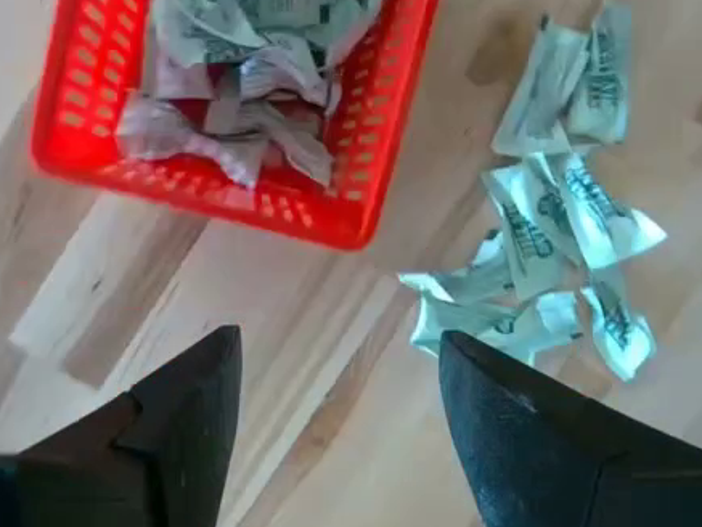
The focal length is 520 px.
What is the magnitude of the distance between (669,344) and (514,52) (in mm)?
167

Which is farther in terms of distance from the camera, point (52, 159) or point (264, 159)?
point (264, 159)

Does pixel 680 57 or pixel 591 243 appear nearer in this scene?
pixel 591 243

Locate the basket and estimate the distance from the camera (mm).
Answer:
(241, 110), 204 mm

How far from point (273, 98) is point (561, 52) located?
133 millimetres

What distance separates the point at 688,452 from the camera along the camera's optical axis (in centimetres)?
6.5

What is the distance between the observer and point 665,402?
0.283 m

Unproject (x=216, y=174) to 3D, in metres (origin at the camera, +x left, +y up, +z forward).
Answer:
(0.053, 0.035, 0.201)

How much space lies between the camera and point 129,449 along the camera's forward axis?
0.057 m

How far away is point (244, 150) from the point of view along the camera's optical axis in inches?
8.16

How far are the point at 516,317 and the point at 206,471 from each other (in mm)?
197

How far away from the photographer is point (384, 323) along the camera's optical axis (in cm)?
24.2

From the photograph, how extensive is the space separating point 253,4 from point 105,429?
0.165 meters

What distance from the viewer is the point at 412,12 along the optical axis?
0.598ft

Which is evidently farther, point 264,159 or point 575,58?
point 575,58

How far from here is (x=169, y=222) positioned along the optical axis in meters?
0.214

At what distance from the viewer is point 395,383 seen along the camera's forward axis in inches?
9.75

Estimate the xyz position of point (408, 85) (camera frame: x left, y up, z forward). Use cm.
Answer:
(-1.9, 5.9, 17.5)
